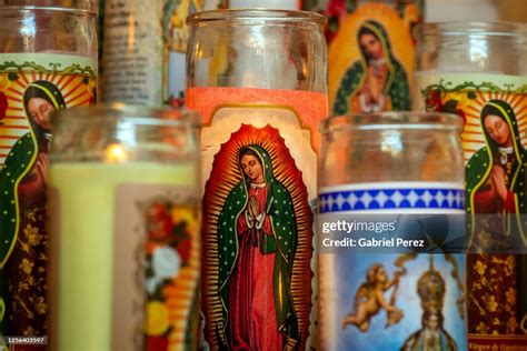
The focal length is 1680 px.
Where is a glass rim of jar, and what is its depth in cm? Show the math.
Location: (128, 116)
Opposite edges: (51, 114), (199, 117)
Span in the image = sqrt((199 - 51)**2 + (117 - 114)**2) = 148 px
Actual span ~ 6.0 cm
Distance = focal length * actual span / span in the image = 1680 * 6.0 / 148 = 68.1 cm
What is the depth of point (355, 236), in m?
0.712
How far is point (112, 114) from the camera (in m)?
0.679
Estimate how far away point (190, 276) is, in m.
0.681
